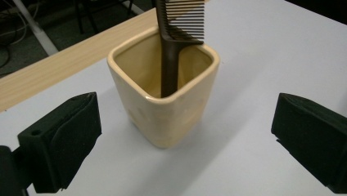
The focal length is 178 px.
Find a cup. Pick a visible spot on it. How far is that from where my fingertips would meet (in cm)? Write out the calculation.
Where the fingertips would meet: at (189, 101), depth ≈ 11.2 cm
Cup: at (135, 101), depth ≈ 15.7 cm
Ahead = object depth - fingertip depth = 15.7 - 11.2 = 4.5 cm
Right of the fingertips ≈ -4.4 cm
Down from the fingertips ≈ 0.1 cm
Distance = √(ahead² + right² + down²) = √(4.5² + (-4.4)² + 0.1²) = 6.3 cm
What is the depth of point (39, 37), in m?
1.298
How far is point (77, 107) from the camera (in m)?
0.076
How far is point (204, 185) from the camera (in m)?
0.199
